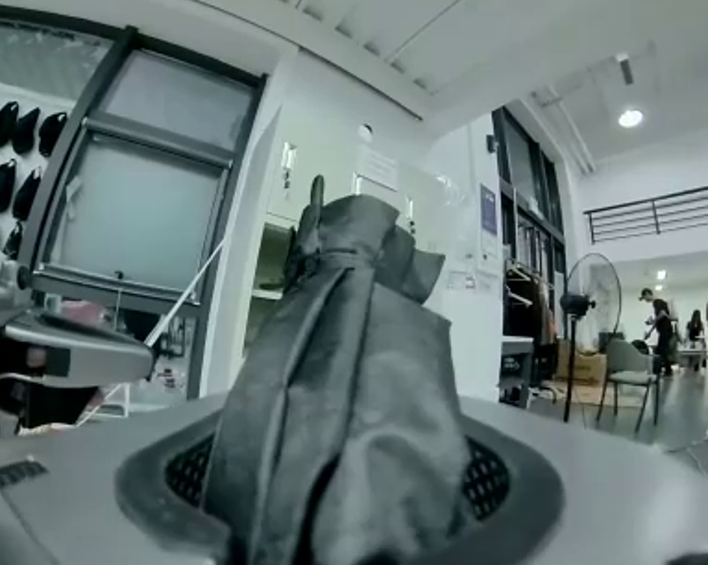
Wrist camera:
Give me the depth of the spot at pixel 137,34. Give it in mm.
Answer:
It's about 1043 millimeters away.
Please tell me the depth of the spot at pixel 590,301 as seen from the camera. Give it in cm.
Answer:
The depth is 176.8 centimeters.
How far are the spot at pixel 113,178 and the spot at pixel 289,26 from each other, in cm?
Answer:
Roughly 136.4 centimeters.
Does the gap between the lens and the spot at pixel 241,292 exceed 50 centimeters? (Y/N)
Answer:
Y
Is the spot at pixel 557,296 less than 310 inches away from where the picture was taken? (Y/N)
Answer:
Y
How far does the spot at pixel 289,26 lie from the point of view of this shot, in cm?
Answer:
It's roughly 127.1 centimeters from the lens.
